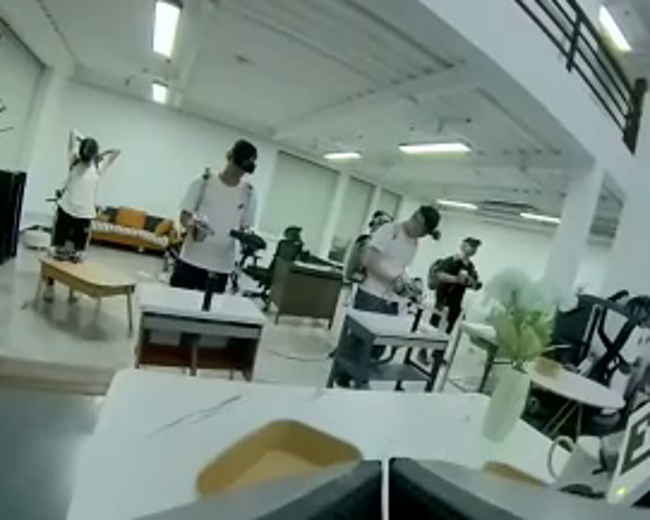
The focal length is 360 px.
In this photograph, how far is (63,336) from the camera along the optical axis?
2478 mm

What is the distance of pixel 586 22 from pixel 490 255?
3.430m

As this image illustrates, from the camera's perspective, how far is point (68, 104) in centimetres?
450.2

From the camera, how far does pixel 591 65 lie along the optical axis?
274.7cm

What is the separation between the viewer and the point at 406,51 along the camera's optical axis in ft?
8.930

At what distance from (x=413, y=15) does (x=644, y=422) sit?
2.343 m

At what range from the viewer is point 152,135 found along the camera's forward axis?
5027 mm

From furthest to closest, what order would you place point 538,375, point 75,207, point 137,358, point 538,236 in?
point 538,236
point 75,207
point 137,358
point 538,375

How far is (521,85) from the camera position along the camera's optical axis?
216.7cm

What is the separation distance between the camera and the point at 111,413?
36.9 cm

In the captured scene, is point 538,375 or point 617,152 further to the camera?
point 617,152

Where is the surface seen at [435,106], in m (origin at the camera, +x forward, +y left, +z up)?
(3.589, -1.131, 1.656)

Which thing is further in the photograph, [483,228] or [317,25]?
[483,228]

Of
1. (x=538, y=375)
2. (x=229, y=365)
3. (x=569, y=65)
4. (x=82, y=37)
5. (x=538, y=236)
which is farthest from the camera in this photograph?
(x=538, y=236)

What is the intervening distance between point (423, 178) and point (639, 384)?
11.945ft

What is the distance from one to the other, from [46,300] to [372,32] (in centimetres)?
366.3

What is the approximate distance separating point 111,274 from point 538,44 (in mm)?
3826

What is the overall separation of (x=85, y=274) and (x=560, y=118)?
3991 millimetres

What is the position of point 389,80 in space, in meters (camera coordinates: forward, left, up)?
(3.375, -0.601, 1.798)

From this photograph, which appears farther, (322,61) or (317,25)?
(322,61)

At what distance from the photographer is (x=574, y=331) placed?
2.313 metres

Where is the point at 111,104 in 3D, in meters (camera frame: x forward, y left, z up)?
(4.738, 3.073, 2.229)

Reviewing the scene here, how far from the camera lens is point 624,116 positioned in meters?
3.230
